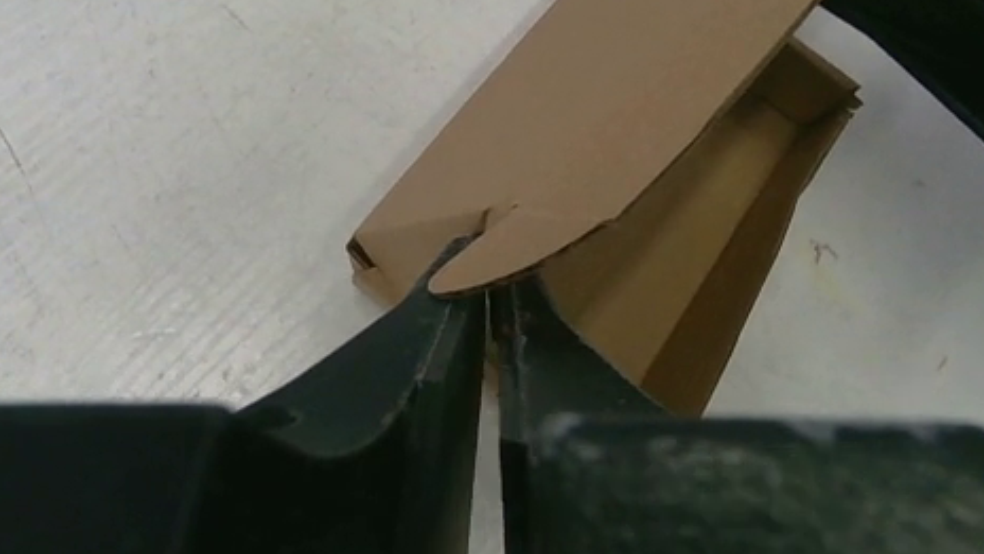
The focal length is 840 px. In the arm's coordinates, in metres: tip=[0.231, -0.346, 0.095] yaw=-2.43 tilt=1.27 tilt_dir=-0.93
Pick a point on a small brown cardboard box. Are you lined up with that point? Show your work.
Small brown cardboard box: at (666, 64)
Spot straight below the gripper: (491, 264)
Gap right in the picture: about 0.027 m
Gap up in the picture: about 0.032 m
Picture right, in the arm's axes = (cos(yaw), sin(yaw)) = (cos(-2.43), sin(-2.43)) = (-0.757, -0.653)
Picture up, in the arm's axes = (-sin(yaw), cos(yaw)) = (0.653, -0.757)
Move = gap right * picture right + gap up * picture up = 0.027 * (-0.757, -0.653) + 0.032 * (0.653, -0.757) = (0.000, -0.042) m
Target = tip + move = (0.231, -0.346) + (0.000, -0.042) = (0.231, -0.388) m
Length of the move = sqrt(0.000^2 + (-0.042)^2) = 0.042 m
Lined up (within 0.02 m)? 0.042 >= 0.02, so no
